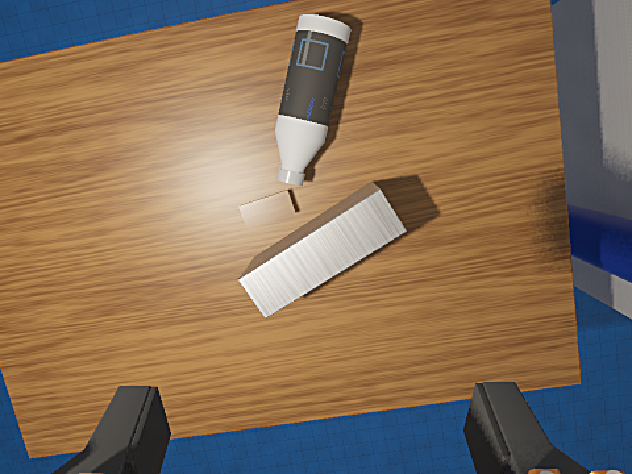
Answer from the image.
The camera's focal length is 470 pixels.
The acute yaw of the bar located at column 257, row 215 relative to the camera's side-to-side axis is 19 deg.
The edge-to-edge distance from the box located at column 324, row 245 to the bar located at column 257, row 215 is 2 cm.
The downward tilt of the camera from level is 79 deg.
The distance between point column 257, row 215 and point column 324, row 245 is 12 cm.
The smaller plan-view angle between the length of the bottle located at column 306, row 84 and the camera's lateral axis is 77 deg.
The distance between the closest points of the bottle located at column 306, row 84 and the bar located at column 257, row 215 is 1 cm.
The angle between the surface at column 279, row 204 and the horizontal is 0 deg.
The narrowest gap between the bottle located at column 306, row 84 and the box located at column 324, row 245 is 4 cm.
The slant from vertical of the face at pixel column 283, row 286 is 90 deg.
